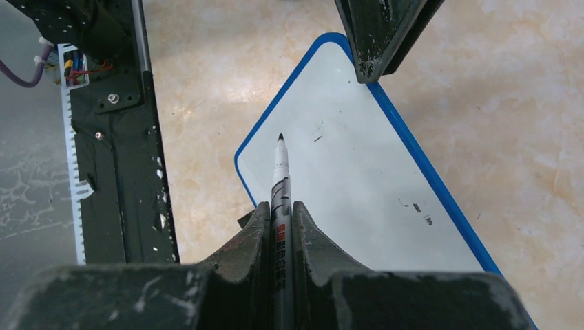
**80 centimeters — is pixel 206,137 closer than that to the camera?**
Yes

